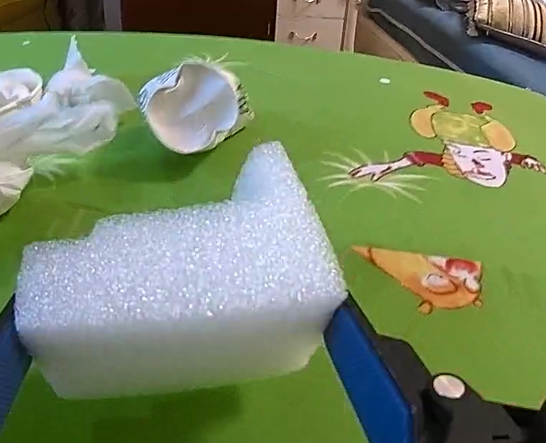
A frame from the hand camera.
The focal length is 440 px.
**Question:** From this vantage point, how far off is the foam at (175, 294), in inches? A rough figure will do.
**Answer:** 4 in.

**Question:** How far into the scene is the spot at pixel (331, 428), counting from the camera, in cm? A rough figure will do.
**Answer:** 15 cm.

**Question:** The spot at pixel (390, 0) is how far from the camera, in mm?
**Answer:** 1491 mm.

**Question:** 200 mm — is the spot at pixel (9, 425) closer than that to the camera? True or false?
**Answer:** True.

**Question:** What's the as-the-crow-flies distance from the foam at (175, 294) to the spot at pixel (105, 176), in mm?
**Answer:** 167 mm.

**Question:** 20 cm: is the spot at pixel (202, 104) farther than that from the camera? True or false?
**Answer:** True.

